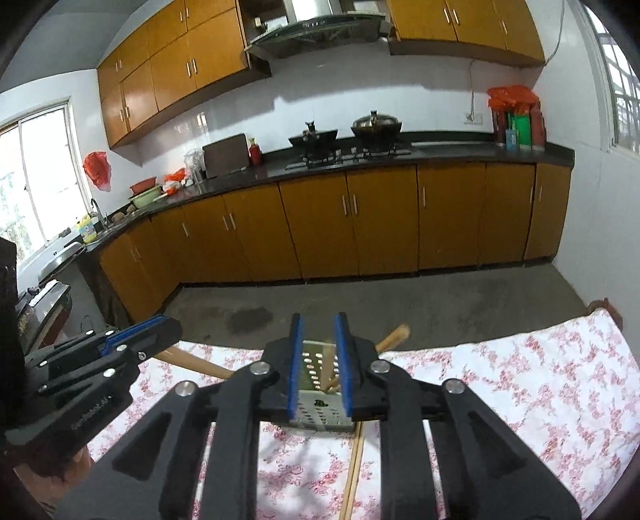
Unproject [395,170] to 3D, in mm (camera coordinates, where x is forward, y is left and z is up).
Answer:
(1192, -409, 480)

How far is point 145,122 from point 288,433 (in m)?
2.264

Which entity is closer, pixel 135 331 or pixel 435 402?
pixel 435 402

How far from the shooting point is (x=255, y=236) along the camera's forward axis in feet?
5.071

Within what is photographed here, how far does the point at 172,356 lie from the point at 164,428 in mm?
164

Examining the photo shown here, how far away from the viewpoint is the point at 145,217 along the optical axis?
1579 millimetres

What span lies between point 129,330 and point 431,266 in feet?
5.186

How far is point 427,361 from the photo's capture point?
360 mm

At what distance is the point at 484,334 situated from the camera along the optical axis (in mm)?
1008

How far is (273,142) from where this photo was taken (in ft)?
5.713

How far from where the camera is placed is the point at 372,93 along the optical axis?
4.698 ft

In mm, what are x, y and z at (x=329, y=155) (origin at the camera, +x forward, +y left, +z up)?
(1408, -68, 644)

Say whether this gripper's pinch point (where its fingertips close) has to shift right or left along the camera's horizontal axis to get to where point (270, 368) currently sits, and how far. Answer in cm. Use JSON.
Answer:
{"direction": "left", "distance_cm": 1.9}

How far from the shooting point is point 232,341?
4.447 feet

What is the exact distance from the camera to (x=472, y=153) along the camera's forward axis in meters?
1.119

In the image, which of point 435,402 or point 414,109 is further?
point 414,109

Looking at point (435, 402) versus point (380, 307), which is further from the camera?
point (380, 307)

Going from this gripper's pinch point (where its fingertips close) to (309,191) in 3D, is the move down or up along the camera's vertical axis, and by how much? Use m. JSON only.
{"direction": "up", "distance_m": 0.429}

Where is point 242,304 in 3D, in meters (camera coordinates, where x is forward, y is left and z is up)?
(1.653, 0.532, -0.305)

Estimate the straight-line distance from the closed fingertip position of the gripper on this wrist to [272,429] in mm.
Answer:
292

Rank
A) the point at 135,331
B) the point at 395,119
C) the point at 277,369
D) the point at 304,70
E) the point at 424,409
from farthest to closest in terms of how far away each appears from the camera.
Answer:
the point at 304,70
the point at 395,119
the point at 135,331
the point at 277,369
the point at 424,409

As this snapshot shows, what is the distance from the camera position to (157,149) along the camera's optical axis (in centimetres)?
189.7

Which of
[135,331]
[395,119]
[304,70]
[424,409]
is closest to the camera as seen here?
[424,409]

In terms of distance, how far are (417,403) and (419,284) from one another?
153.5 centimetres

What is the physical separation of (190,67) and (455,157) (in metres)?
1.804

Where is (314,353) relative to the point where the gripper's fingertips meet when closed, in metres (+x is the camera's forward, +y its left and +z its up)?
(0.142, 0.005, -0.070)

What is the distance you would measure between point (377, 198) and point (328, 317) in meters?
0.730
